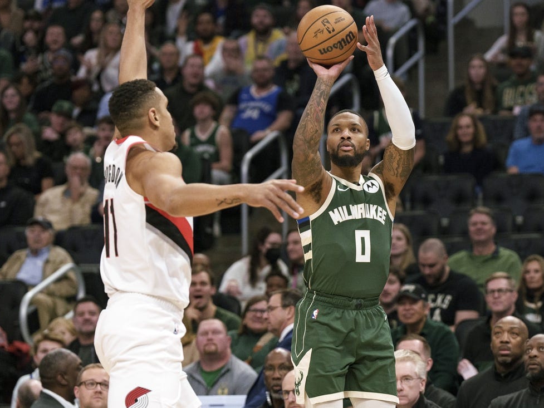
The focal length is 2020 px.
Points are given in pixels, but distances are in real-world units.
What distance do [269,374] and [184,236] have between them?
17.5 ft

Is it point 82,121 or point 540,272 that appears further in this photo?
point 82,121

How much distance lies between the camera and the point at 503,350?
47.6ft

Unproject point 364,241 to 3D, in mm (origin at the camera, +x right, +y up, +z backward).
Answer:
(458, -188, -10007)

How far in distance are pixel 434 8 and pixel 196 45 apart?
11.1ft

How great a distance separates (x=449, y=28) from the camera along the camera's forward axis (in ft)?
89.1

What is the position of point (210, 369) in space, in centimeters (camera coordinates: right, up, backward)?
(-50, -135, -1649)

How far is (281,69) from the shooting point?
85.8ft

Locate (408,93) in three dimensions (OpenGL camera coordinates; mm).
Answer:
(1883, 1516, -27747)

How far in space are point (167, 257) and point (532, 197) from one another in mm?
13042

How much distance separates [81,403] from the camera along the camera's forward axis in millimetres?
13330

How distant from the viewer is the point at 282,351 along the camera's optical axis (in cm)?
1422

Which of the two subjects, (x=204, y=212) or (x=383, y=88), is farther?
(x=383, y=88)

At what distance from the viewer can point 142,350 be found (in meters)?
8.56

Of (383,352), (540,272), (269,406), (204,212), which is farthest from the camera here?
(540,272)

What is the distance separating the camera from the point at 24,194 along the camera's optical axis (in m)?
23.7

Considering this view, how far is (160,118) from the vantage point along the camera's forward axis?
30.3 feet

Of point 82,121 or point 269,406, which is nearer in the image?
point 269,406

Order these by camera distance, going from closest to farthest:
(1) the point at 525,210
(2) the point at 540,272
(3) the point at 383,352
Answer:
(3) the point at 383,352 < (2) the point at 540,272 < (1) the point at 525,210

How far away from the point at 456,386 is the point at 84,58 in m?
14.5

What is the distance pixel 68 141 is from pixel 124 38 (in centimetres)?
1507

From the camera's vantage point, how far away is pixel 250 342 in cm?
1798

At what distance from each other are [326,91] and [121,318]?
2066 mm
